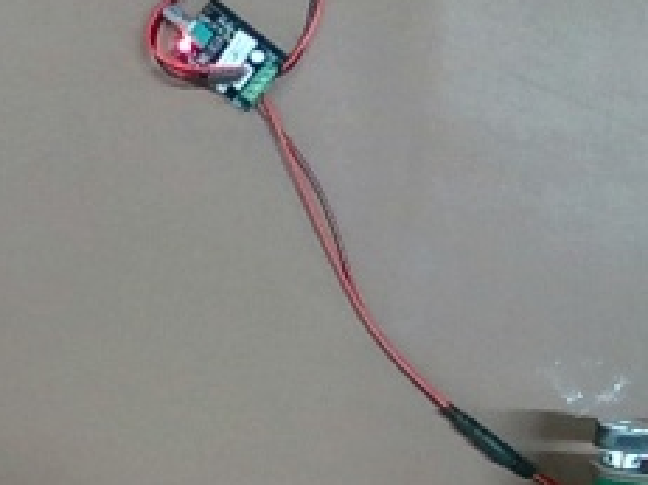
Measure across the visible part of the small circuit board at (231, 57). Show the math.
Actual size ≈ 4.9 cm
Opposite edges: (191, 26), (269, 86)
Size in the image = √((269 − 191)² + (86 − 26)²) = 98 px
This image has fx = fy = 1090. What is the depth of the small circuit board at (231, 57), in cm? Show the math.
Distance = focal length × actual size / size in the image = 1090 × 4.9 / 98 = 54.5 cm
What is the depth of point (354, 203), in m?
0.566
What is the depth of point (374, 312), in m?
0.575
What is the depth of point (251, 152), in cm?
56.3
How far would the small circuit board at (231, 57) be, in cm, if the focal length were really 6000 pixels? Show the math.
Distance = focal length × actual size / size in the image = 6000 × 4.9 / 98 = 300.0 cm
